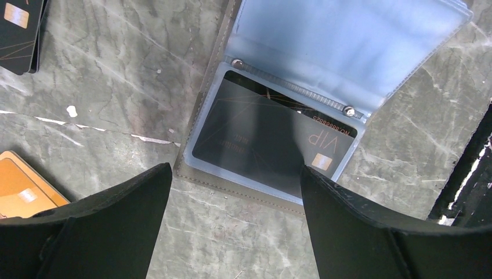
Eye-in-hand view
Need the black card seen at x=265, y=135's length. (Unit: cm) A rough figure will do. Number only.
8
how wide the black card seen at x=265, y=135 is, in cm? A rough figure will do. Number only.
5
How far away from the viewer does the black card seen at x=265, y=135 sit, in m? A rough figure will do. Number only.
0.14
